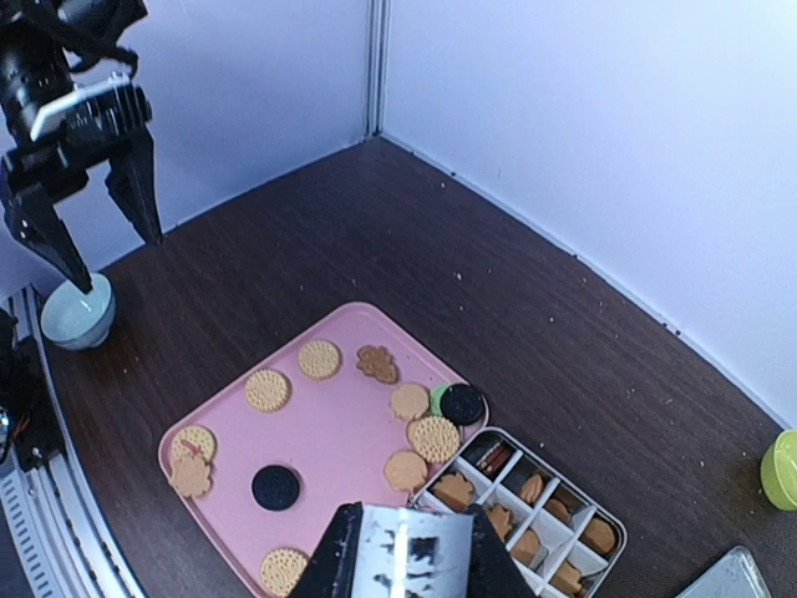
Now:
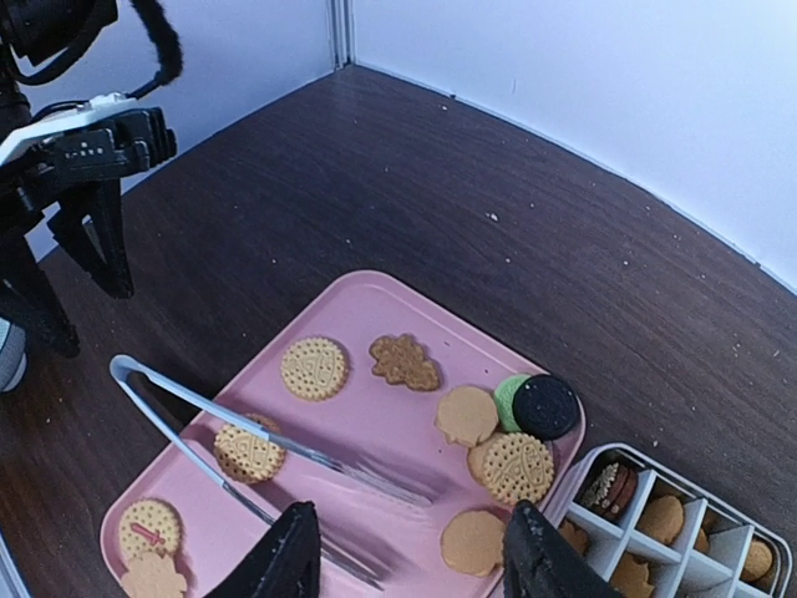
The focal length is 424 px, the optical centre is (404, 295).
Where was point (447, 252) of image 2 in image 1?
[420, 297]
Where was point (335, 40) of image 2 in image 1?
[368, 110]
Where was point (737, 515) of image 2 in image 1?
[587, 498]
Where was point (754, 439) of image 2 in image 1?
[629, 459]
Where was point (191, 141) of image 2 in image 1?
[247, 184]
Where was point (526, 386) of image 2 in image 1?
[450, 389]
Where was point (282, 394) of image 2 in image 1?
[296, 372]
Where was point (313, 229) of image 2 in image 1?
[331, 269]
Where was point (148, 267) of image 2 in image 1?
[211, 277]
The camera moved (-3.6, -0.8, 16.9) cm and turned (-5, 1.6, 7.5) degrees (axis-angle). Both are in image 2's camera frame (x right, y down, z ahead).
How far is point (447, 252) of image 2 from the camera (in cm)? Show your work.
Match in image 1: (420, 297)
Lens distortion: small
With the camera's turn undone = (420, 297) rotated by (5, -1.6, -7.5) degrees = (406, 259)
Disparity in x = 406 − 447 = -41 px
Pixels from centre = 406 − 404 = 2 px
Depth = (focal length × move right − pixels from centre × move ahead) ÷ disparity = (424 × (-3.6) − 2 × 16.9) ÷ (-41) = (-1526.4 − 33.8) ÷ (-41) = -1560.2 ÷ (-41) = 38.1 cm
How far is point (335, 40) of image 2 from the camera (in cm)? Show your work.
Match in image 1: (368, 110)
Lens distortion: too large to triangulate
Depth ≈ 60.5 cm
